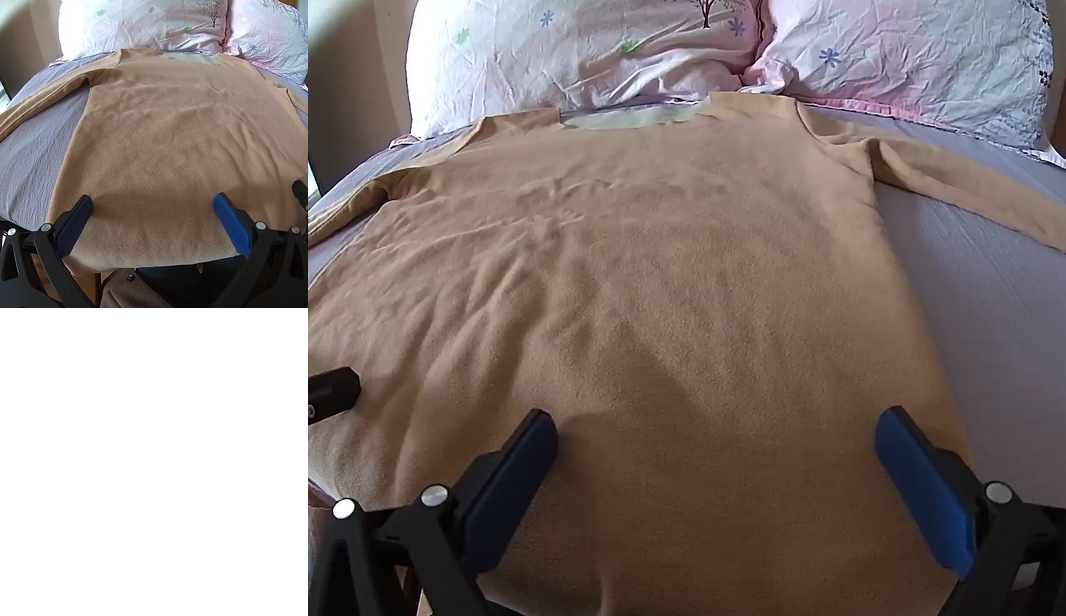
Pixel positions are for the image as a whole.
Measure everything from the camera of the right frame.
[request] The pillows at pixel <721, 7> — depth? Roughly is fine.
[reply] 34 cm from the camera.
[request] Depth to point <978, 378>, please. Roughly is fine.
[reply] I'd say 15 cm.
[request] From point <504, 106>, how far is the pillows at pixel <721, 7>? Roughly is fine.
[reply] My estimate is 30 cm.
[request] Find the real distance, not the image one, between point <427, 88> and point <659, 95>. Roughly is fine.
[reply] roughly 37 cm
